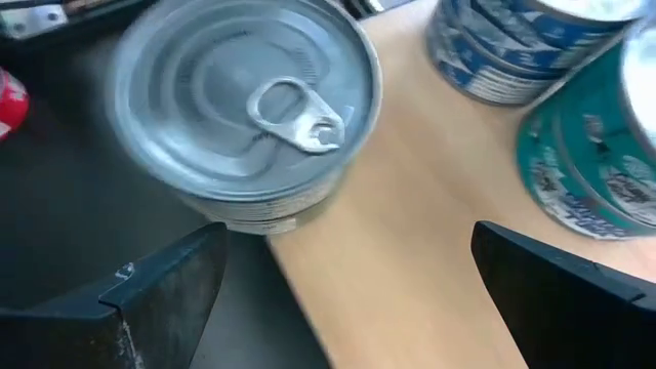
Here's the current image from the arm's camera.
Determine whether the can at (244,126) or the green-labelled tin at (566,198) is closer to the gripper's fingertip.
The can.
